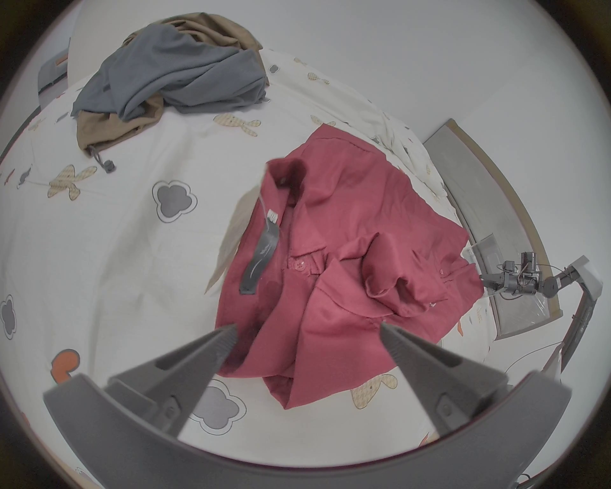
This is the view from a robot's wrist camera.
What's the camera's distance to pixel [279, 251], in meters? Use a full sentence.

Looking through the camera, pixel [279, 251] is about 0.135 m away.

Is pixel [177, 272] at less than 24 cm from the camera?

Yes

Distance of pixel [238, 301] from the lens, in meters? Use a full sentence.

Relative to the camera, pixel [238, 301] sits at a depth of 0.099 m.

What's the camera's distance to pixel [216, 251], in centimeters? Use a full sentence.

Pixel [216, 251] lies at roughly 13.5 cm from the camera.

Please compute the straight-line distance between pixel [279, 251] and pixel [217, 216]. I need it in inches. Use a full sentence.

The real-world distance between pixel [279, 251] and pixel [217, 216] is approximately 2.9 in.

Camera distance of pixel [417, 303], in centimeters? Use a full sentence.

From the viewpoint of this photo, pixel [417, 303] is 15.5 cm away.

